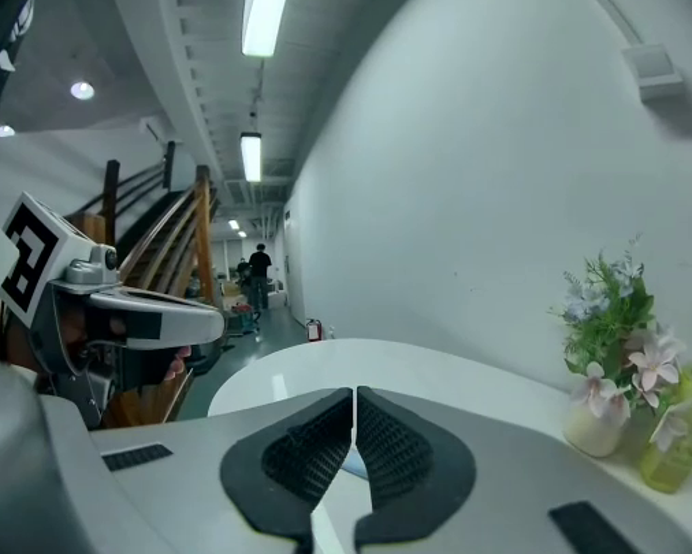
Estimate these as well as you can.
From this vantage point, how far off is pixel 293,114? Answer: ~198cm
Is pixel 308,469 further back in the scene than pixel 214,188? Answer: no
Which is the more distant of pixel 296,338 and pixel 231,193? Answer: pixel 231,193
does pixel 333,134 exceed 300cm in distance from the camera Answer: no
I'm checking: pixel 339,137 further than 200cm from the camera? Answer: no
